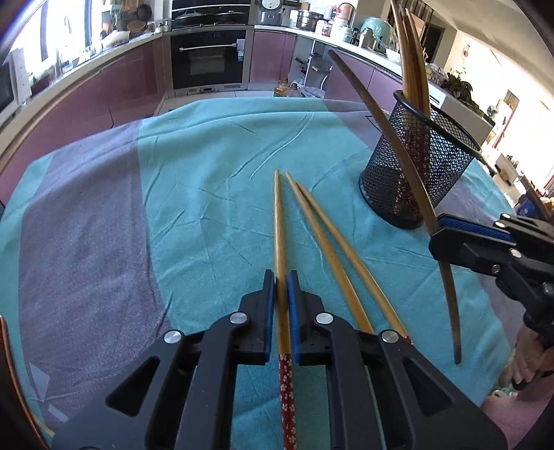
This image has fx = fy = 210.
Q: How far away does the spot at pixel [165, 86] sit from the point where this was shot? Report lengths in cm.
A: 165.7
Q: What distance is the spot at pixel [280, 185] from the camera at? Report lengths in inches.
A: 6.7
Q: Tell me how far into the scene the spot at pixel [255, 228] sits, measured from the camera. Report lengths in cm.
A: 14.4
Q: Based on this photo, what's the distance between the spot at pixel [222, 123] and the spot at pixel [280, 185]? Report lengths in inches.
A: 4.0
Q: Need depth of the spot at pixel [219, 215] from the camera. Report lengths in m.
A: 0.146
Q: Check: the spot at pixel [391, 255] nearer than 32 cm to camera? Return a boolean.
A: true
